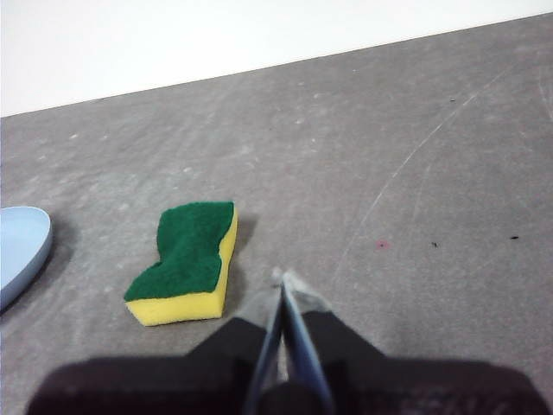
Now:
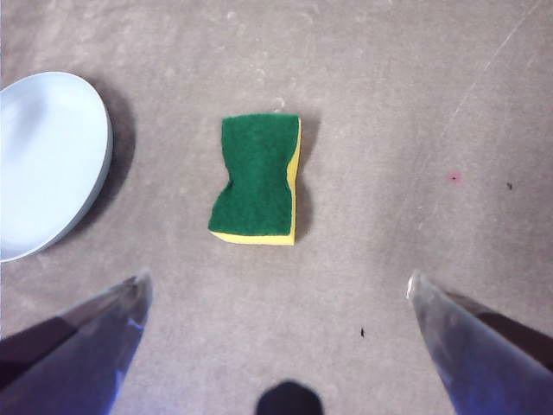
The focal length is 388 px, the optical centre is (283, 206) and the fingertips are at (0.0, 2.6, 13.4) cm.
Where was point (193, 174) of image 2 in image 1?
[123, 274]
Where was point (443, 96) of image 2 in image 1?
[364, 194]
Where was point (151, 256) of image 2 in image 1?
[50, 355]
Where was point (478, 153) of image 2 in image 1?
[400, 226]
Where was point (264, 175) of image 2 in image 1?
[195, 243]
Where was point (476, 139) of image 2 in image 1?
[396, 217]
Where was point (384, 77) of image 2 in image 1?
[313, 189]
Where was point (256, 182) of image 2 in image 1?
[186, 249]
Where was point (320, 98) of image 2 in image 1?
[258, 207]
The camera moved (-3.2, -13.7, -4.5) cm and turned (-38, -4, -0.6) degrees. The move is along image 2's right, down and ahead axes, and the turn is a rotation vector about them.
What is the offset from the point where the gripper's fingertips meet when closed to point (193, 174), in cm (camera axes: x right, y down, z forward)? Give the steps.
Match in image 1: (123, 274)
Lens distortion: small
Corrected for the turn = (123, 274) rotated by (38, 4, 0.6) degrees = (139, -1)
Disparity in y = -1 - 174 = -175 px
Pixels from centre = -1 - 206 = -207 px
Depth = (focal length · move down - pixels from centre · move ahead) / disparity = (388 · (-13.7) - (-207) · (-4.5)) / (-175) = (-5315.6 - 931.5) / (-175) = -6247.1 / (-175) = 35.7 cm
Right of the camera = (x - centre x) · depth / focal length = (193 - 283) · 35.7 / 388 = -8.3 cm
Down from the camera = (y - centre y) · depth / focal length = (174 - 206) · 35.7 / 388 = -2.9 cm
Offset = (right, down, depth) - fingertips = (-8.3, -2.9, 35.7) - (0.0, 2.6, 13.4) = (-8.3, -5.5, 22.3) cm
Between the fingers? no
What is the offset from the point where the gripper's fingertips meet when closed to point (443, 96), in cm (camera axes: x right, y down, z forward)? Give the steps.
Match in image 1: (364, 194)
Lens distortion: small
Corrected for the turn = (364, 194) rotated by (38, 4, 0.6) degrees = (425, -120)
Disparity in y = -120 - 96 = -216 px
Pixels from centre = -120 - 206 = -326 px
Depth = (focal length · move down - pixels from centre · move ahead) / disparity = (388 · (-13.7) - (-326) · (-4.5)) / (-216) = (-5315.6 - 1467) / (-216) = -6782.6 / (-216) = 31.4 cm
Right of the camera = (x - centre x) · depth / focal length = (443 - 283) · 31.4 / 388 = 12.9 cm
Down from the camera = (y - centre y) · depth / focal length = (96 - 206) · 31.4 / 388 = -8.9 cm
Offset = (right, down, depth) - fingertips = (12.9, -8.9, 31.4) - (0.0, 2.6, 13.4) = (12.9, -11.5, 18.0) cm
Between the fingers? no
